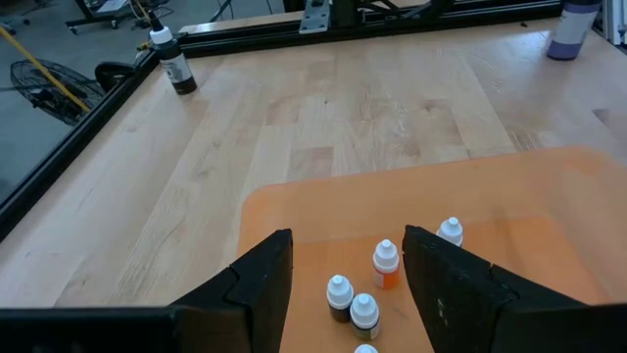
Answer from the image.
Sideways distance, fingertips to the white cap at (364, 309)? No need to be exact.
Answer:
right 2 centimetres
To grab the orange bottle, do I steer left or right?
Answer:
right
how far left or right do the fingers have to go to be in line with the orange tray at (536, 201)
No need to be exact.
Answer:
right 17 centimetres
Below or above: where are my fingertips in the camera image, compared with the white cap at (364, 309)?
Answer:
above
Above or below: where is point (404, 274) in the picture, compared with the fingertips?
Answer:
below
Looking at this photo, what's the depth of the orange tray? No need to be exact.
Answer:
26 centimetres
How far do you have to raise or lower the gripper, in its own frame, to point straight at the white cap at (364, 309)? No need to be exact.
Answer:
down 8 centimetres
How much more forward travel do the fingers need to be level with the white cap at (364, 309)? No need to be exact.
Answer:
5 centimetres
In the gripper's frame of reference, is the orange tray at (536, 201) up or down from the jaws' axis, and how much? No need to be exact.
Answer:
down 5 centimetres
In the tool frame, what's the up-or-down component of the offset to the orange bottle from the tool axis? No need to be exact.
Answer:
down 7 centimetres
